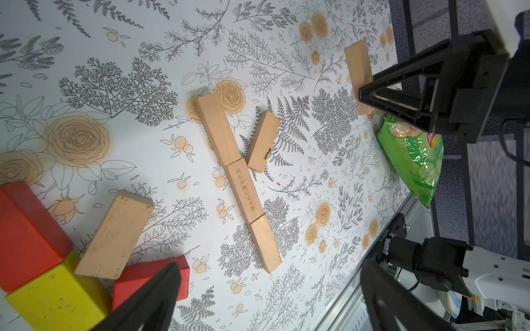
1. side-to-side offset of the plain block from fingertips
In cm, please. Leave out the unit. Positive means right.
-12.2
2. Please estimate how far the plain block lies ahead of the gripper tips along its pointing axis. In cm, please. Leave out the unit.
4.6
